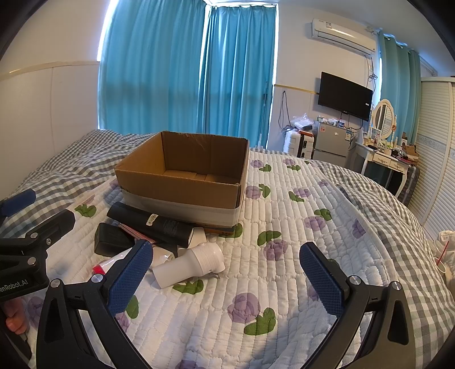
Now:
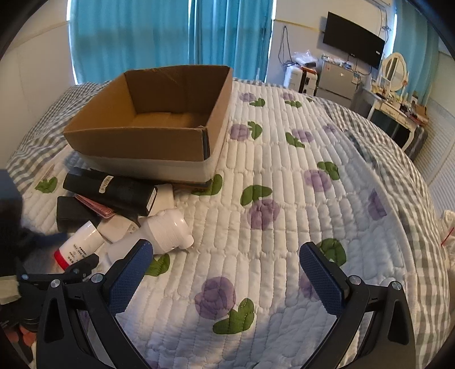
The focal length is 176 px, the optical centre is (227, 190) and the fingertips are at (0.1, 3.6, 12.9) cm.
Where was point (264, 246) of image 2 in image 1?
[278, 271]
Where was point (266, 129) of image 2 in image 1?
[273, 189]
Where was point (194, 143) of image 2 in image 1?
[231, 195]
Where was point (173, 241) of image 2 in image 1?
[211, 265]
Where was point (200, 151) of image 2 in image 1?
[234, 201]
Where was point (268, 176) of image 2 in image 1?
[277, 224]
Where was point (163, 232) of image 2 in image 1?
[205, 258]
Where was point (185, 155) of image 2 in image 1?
[221, 203]
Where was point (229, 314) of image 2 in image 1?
[256, 319]
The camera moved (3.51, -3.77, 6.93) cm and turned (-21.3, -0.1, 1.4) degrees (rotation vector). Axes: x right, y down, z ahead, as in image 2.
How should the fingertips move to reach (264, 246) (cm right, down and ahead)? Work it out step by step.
In image 1: (278, 271)
Lens distortion: too large to triangulate
Estimated depth ≈ 18.7 cm
Right of the camera ≈ 4.1 cm
Down from the camera ≈ 6.2 cm
Offset = (right, down, depth) - fingertips = (4.1, 6.2, 18.7) - (0.1, 3.6, 12.9) = (4.0, 2.6, 5.8) cm
Would the fingertips close on that exact spot? no
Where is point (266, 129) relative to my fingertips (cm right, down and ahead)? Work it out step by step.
In image 1: (273, 189)
Lens distortion: too large to triangulate
Estimated depth ≈ 31.1 cm
Right of the camera ≈ 7.2 cm
Down from the camera ≈ -11.7 cm
Offset = (right, down, depth) - fingertips = (7.2, -11.7, 31.1) - (0.1, 3.6, 12.9) = (7.1, -15.3, 18.2) cm
Would the fingertips close on that exact spot? no
